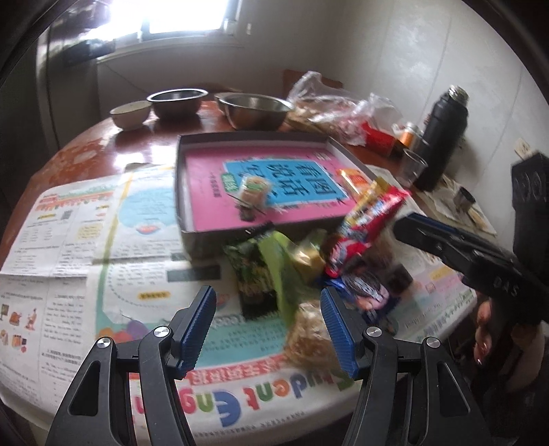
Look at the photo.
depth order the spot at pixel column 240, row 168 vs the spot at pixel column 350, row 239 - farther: the spot at pixel column 240, row 168
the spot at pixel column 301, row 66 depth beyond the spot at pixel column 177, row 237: 89 centimetres
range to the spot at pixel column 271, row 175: 30 centimetres
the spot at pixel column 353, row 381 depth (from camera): 14 centimetres
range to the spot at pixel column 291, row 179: 31 centimetres
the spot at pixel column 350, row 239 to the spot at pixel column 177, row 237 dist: 18 centimetres
